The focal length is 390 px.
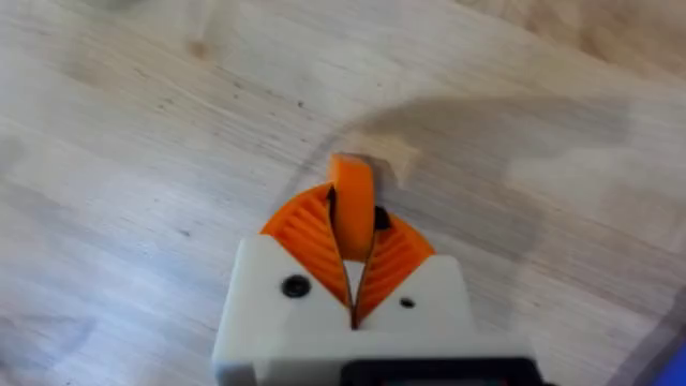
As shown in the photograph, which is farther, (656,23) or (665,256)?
(665,256)

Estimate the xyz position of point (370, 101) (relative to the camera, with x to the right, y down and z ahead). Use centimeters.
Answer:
(1.5, -5.7, 25.9)

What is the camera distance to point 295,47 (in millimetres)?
258

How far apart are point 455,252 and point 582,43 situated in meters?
0.154

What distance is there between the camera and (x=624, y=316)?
0.865 ft

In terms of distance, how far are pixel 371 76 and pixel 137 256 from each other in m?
0.215

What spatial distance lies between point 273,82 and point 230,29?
0.044m

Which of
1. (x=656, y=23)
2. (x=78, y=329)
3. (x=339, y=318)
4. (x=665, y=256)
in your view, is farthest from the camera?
(x=78, y=329)

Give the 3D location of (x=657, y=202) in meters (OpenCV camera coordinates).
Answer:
(0.199, 0.010, 0.251)

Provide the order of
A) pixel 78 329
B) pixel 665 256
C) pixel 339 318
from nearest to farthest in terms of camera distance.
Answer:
pixel 339 318 → pixel 665 256 → pixel 78 329

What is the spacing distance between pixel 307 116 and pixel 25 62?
8.12 inches

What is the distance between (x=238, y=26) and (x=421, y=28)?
0.393 ft

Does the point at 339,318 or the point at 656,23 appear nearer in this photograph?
the point at 339,318

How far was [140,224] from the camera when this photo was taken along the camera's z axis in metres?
0.288

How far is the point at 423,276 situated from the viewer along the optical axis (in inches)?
6.09

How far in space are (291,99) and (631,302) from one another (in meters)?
0.266

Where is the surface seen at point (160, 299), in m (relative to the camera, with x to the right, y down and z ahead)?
(-0.141, 0.085, 0.295)

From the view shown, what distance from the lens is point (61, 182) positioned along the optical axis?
0.290 m

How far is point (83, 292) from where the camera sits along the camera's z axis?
0.301m

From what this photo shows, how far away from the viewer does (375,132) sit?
26.2cm

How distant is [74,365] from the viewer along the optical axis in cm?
31.1

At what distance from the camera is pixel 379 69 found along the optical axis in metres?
0.255

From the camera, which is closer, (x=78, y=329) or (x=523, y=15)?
(x=523, y=15)
